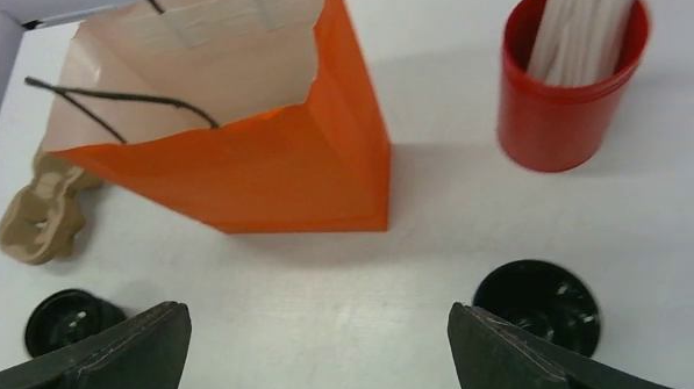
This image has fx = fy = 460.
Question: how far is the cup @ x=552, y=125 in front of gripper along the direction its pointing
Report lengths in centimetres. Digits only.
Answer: 23.7

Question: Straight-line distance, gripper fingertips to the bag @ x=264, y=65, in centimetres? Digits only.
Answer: 30.6

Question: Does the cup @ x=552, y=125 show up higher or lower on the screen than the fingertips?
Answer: higher

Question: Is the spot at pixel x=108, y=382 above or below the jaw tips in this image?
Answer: below

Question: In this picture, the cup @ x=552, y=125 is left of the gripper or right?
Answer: right

